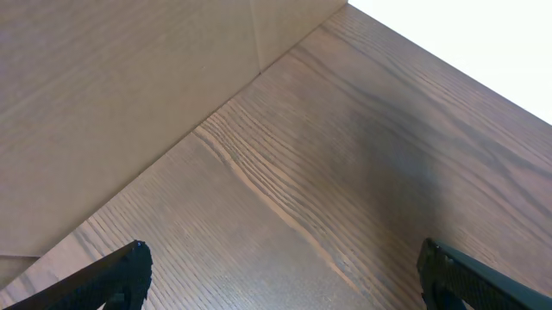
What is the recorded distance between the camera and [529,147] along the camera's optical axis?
38.1 cm

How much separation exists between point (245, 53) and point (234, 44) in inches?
1.10

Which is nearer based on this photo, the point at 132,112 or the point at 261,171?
the point at 132,112

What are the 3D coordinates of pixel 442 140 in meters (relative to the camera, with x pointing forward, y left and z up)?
(0.386, -0.228, 0.021)

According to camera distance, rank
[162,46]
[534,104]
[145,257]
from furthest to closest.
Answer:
[534,104] > [162,46] > [145,257]

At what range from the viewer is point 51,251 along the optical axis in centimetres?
32.7

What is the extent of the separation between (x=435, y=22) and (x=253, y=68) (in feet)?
0.885

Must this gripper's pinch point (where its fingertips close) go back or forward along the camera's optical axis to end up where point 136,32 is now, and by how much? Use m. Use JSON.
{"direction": "forward", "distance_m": 0.145}

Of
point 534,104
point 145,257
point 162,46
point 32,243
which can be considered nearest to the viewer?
point 145,257

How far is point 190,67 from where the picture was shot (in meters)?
0.313

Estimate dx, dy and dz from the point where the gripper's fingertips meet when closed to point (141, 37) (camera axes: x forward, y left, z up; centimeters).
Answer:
(15.1, 12.0, 13.9)

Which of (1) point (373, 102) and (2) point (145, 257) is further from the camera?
(1) point (373, 102)

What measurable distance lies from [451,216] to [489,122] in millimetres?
161

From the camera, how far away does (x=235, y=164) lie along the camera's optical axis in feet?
1.214

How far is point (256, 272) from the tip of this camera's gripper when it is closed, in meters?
0.244

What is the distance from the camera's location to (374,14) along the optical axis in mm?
465

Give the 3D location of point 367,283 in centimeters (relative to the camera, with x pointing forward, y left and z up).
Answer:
(31.2, -10.1, -14.4)

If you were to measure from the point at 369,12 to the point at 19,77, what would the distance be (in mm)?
473

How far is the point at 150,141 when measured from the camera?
34.1cm

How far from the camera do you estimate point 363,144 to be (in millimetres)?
382

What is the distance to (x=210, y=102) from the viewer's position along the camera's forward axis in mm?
380

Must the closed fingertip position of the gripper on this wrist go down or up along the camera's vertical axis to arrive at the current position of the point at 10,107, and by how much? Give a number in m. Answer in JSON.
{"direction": "up", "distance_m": 0.070}

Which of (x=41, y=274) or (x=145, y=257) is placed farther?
(x=41, y=274)

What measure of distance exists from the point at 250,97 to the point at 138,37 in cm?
18.9

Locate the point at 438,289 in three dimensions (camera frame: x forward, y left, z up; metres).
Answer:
(0.083, -0.048, -0.040)

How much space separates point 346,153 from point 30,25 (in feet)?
1.085

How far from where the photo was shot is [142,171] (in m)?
0.366
